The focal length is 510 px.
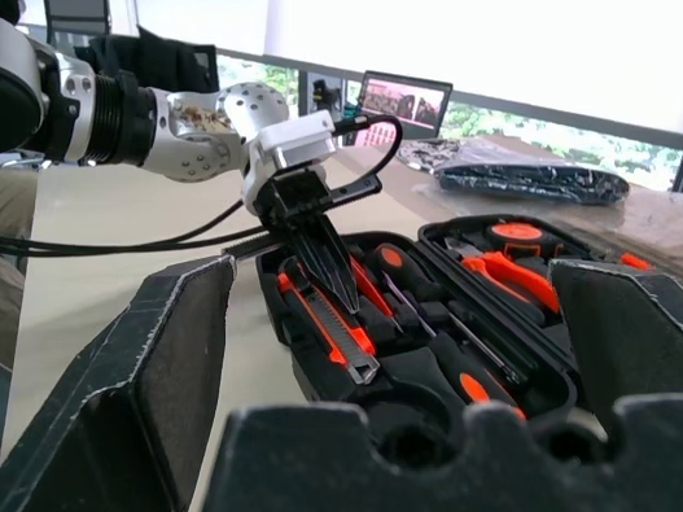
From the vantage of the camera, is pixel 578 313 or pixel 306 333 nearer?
pixel 578 313

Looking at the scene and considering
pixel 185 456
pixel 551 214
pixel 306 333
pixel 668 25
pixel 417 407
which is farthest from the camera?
pixel 668 25

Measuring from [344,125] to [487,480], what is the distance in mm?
327

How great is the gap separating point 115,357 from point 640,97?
1.062 metres

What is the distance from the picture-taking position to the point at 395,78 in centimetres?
115.1

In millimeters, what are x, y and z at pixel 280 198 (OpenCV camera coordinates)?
(-39, -38, 338)

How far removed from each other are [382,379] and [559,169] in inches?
16.53

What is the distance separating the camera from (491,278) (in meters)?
0.413

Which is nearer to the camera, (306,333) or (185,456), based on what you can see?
(185,456)

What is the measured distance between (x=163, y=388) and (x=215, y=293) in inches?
1.16

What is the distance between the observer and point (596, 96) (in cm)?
96.4

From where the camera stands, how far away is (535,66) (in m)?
1.051

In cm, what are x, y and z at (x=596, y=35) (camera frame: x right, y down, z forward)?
(48.2, -41.7, 93.9)

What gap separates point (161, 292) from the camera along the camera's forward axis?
0.244ft

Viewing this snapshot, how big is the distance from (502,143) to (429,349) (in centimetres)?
64.7

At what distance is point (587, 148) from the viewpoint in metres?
0.996

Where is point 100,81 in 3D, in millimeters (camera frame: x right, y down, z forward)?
(-153, -112, 328)

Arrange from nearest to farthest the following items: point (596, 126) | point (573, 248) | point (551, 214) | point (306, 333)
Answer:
point (306, 333) < point (573, 248) < point (551, 214) < point (596, 126)

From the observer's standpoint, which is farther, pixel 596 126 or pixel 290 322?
pixel 596 126

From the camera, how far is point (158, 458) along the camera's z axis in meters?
0.064

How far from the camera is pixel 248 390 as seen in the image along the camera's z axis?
12.38 inches

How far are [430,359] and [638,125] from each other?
2.759ft

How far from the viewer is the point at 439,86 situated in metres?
1.032
